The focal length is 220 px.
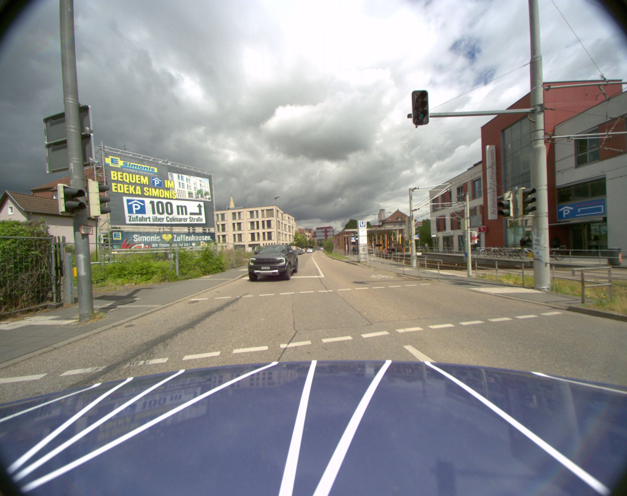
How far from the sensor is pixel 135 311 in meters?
6.27

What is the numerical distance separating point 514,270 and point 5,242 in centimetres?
2330

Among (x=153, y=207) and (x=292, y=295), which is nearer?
(x=292, y=295)

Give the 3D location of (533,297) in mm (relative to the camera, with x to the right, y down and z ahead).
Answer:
(6766, 1456, 6805)

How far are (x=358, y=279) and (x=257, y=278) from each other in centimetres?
526

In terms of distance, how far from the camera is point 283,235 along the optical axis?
72500 millimetres

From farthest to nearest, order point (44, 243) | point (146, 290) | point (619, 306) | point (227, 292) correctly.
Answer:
point (146, 290) > point (227, 292) > point (44, 243) > point (619, 306)

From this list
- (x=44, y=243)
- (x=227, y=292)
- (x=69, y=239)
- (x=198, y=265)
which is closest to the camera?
(x=69, y=239)

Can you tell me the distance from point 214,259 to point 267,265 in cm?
556

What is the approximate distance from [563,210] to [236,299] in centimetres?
2929

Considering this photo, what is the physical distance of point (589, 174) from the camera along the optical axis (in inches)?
722

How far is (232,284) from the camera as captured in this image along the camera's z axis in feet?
35.3

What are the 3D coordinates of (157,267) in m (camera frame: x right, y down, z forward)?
(-7.93, 0.85, 11.10)

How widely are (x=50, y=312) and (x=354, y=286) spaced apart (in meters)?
9.56

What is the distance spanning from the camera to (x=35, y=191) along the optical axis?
29457 millimetres

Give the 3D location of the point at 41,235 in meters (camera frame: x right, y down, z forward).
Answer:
(-7.45, -0.42, 6.00)

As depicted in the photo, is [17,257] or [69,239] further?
[17,257]

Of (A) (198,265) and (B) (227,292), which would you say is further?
(A) (198,265)

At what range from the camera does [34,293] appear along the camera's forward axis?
6.08 metres

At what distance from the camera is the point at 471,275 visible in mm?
12277

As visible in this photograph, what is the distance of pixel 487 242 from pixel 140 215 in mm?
36155

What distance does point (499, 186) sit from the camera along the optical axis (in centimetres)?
2621

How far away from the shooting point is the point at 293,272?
1401 centimetres
